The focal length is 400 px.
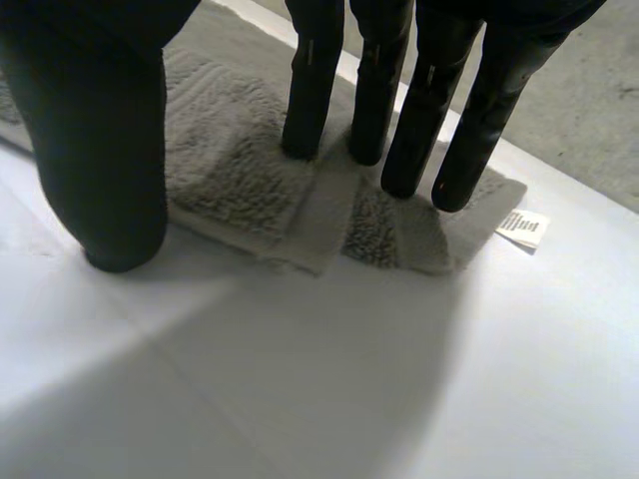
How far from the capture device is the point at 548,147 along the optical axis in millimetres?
499

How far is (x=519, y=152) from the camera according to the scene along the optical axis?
0.497 metres

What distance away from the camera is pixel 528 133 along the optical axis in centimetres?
50.6

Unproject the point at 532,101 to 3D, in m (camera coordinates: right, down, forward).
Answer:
(0.274, -0.171, 0.494)

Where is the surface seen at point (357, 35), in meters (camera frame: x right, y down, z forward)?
(0.064, -0.305, 0.593)

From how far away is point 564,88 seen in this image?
0.473 metres

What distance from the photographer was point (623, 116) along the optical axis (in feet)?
1.478

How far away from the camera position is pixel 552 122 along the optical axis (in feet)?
1.604

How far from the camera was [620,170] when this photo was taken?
466 mm

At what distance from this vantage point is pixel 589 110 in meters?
0.466

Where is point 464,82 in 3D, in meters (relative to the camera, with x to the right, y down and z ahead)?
(0.201, -0.208, 0.528)

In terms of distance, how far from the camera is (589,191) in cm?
47.1
